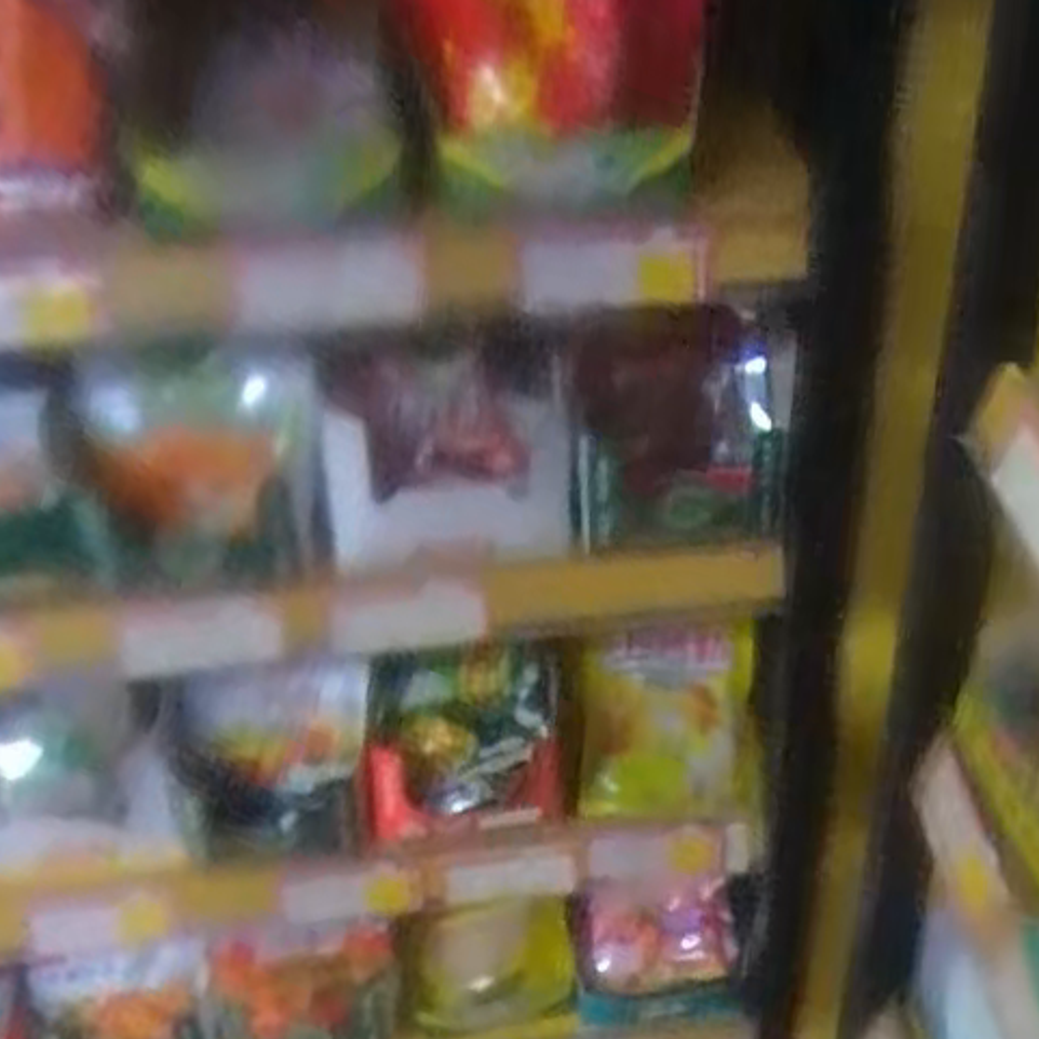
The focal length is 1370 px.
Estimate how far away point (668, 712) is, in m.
0.931
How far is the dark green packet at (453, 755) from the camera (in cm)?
88.9
